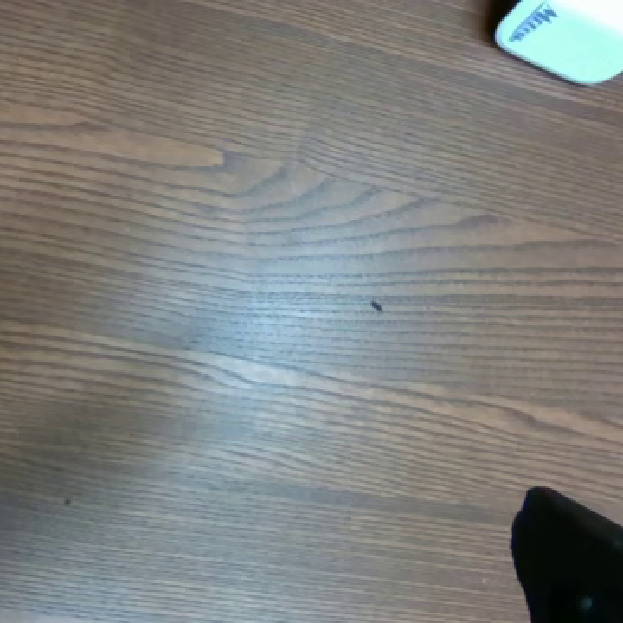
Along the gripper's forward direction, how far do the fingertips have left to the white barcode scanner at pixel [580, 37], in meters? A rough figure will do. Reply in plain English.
The white barcode scanner at pixel [580, 37] lies ahead of the gripper tips, along the gripper axis, by 0.31m.
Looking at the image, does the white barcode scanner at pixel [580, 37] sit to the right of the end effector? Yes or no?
Yes.
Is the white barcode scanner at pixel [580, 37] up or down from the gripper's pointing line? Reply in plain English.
For pointing at the white barcode scanner at pixel [580, 37], the required vertical shift in the gripper's own frame is up.
